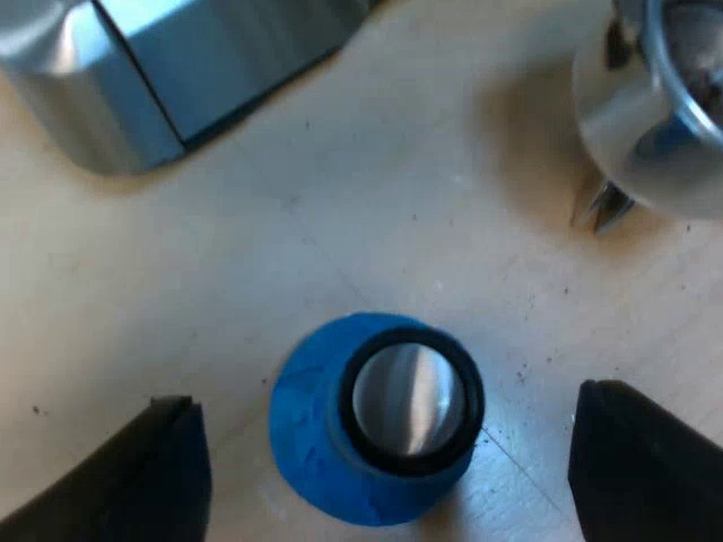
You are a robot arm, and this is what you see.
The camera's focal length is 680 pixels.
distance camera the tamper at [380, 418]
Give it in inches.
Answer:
4.2 inches.
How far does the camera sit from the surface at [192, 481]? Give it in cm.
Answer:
That's 11.1 centimeters.
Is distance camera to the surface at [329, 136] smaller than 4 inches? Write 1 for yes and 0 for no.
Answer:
0
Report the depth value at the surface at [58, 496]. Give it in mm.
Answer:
It's 85 millimeters away.
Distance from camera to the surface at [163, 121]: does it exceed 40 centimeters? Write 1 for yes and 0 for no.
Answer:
0
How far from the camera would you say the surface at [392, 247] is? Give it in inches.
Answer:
About 7.4 inches.
